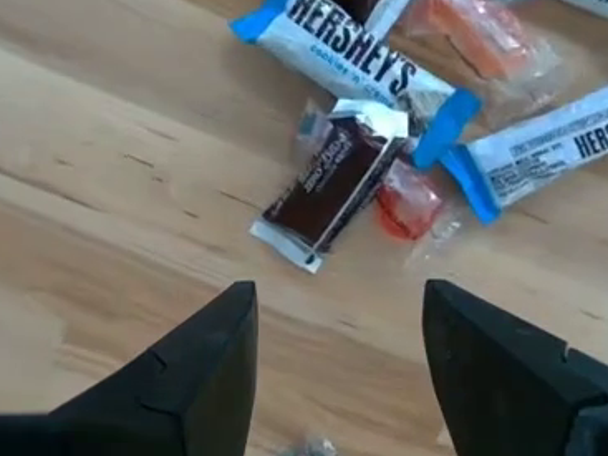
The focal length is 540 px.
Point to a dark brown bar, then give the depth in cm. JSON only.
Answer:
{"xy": [333, 184], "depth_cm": 20.4}

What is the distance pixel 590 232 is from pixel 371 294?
0.317 feet

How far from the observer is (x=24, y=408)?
239 mm

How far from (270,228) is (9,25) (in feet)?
0.427

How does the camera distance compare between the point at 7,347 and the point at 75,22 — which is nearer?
the point at 75,22

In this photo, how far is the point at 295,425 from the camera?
9.61 inches

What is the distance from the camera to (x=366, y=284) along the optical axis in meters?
0.231

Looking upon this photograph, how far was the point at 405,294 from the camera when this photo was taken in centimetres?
23.3

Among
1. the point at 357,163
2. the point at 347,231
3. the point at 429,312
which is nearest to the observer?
the point at 429,312

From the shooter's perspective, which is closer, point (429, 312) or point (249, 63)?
point (429, 312)

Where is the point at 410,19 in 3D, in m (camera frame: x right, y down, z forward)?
(0.041, -0.081, 0.205)

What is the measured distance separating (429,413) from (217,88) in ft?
0.556

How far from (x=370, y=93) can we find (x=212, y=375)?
0.154 m

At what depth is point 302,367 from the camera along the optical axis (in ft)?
0.782

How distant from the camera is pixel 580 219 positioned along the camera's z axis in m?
0.228

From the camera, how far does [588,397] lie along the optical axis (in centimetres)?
6.2

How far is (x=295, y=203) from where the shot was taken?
212 mm

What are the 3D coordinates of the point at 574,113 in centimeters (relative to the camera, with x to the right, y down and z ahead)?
(10.3, -4.4, 20.4)
